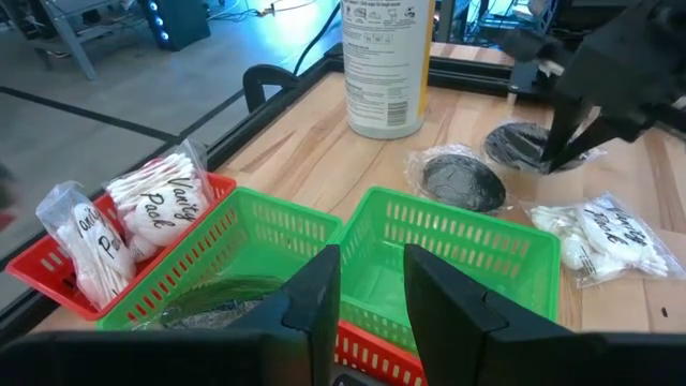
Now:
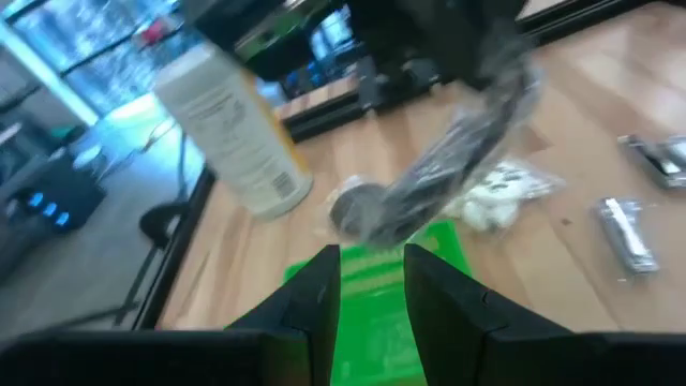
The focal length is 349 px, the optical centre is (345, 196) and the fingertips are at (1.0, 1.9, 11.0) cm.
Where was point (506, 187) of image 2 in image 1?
[624, 244]
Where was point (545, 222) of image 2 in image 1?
[641, 299]
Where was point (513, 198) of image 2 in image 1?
[625, 259]
